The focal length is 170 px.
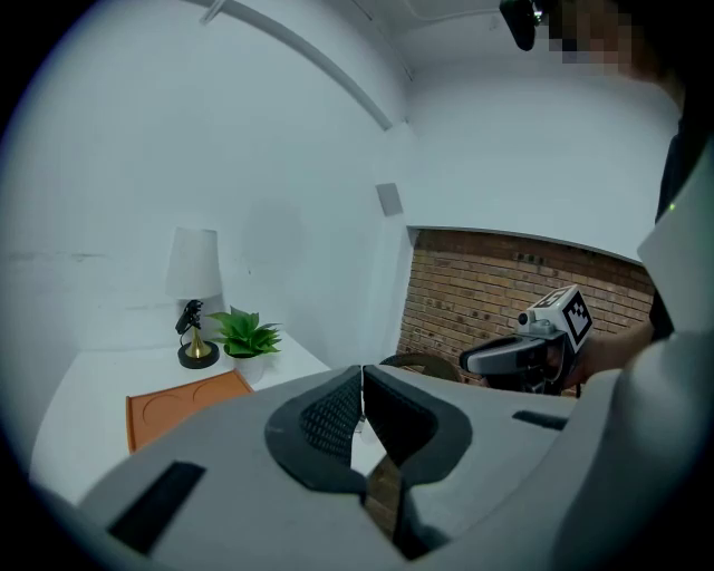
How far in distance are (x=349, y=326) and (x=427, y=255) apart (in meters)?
0.769

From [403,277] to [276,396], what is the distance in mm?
1236

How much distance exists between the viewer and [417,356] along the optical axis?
956 mm

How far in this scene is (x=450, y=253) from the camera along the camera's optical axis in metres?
1.101

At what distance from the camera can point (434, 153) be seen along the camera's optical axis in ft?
3.155

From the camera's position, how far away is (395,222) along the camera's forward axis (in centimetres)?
113.6

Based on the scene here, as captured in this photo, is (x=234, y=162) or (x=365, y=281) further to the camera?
(x=365, y=281)

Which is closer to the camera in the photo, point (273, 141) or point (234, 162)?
point (234, 162)

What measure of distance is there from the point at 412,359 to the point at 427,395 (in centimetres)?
103.5

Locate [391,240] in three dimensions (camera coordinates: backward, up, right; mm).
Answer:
(-1157, 309, 231)

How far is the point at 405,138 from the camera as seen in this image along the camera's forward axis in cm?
96.3

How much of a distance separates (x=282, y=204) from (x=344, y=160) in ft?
1.510

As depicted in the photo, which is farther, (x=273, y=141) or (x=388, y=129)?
(x=388, y=129)

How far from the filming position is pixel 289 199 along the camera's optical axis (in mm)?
630

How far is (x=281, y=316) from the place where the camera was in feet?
2.316

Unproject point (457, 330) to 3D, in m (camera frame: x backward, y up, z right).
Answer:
(-1.058, -0.328, 0.697)

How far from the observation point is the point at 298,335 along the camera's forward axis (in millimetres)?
791
